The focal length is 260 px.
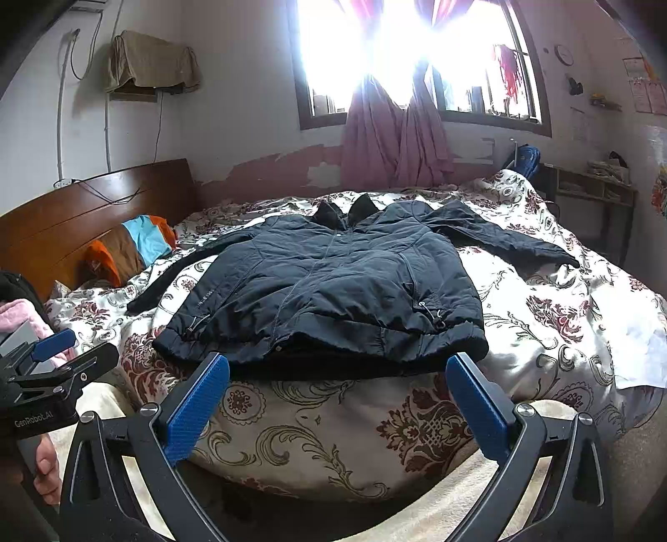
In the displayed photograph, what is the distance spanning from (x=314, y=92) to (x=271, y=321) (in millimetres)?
1665

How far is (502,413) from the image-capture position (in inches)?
2.45

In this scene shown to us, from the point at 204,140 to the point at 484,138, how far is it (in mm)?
1950

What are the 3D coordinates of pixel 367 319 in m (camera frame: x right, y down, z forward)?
(0.035, 0.044, 0.284)

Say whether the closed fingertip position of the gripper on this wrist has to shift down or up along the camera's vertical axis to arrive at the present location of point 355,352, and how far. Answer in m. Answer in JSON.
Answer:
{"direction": "down", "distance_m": 0.038}

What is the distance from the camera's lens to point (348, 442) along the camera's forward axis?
0.252m

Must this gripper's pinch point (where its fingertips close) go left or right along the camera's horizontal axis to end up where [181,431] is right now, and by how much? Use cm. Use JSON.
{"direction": "left", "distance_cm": 5.3}

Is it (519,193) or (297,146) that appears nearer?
(519,193)

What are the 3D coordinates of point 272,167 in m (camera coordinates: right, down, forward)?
(-0.430, -0.765, 1.572)

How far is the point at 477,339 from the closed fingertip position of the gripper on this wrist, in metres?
0.173

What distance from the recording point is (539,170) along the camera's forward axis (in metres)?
0.990

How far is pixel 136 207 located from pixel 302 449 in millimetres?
1440

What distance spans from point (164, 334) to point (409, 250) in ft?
1.522

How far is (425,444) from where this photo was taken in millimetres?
229

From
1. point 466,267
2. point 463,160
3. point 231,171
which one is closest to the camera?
point 466,267

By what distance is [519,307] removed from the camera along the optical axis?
0.989ft

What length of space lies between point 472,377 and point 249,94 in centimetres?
196.0

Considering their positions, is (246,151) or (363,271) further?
(246,151)

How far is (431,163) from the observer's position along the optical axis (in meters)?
1.348

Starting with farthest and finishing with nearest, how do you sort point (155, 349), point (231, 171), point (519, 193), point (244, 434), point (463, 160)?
point (231, 171) > point (463, 160) > point (519, 193) > point (155, 349) > point (244, 434)

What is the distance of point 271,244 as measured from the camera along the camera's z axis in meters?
0.617

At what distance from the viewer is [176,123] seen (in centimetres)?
137.4

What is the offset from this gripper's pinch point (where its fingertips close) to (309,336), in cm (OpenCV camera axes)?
(-2.9, 2.0, 13.0)

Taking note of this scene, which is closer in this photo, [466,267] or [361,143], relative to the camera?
[466,267]

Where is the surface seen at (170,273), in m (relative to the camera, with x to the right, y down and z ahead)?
(-0.440, -0.021, 0.578)

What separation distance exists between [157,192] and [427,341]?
5.328 ft

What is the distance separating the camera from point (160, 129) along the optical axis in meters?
1.234
